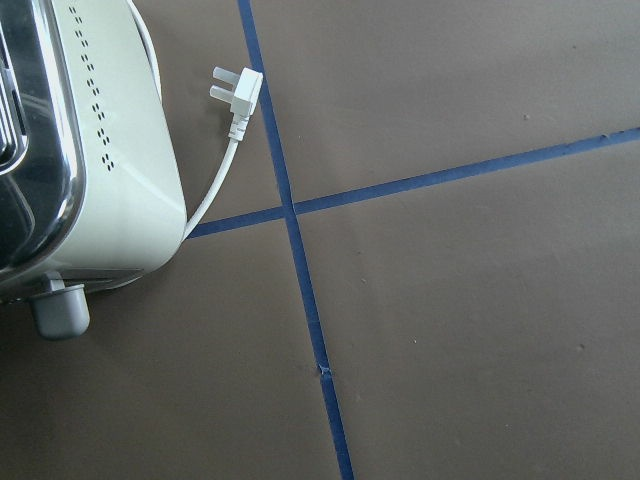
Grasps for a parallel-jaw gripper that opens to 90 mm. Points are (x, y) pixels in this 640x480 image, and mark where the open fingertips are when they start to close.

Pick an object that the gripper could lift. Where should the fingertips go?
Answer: [[205, 88], [267, 124]]

